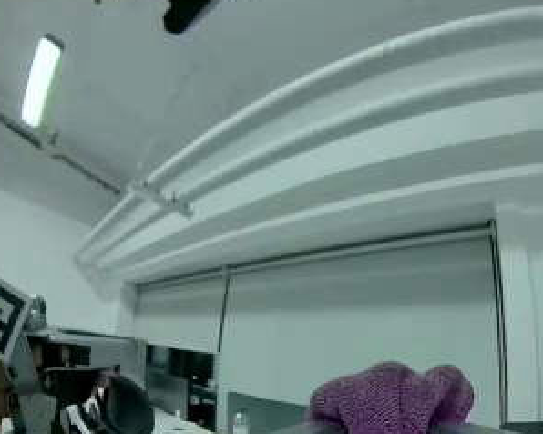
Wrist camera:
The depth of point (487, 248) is 0.91 meters.
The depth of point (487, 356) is 0.73 meters.
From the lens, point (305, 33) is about 1.96 meters away.
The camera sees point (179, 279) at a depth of 2.54 meters.
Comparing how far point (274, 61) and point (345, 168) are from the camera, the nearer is point (345, 168).
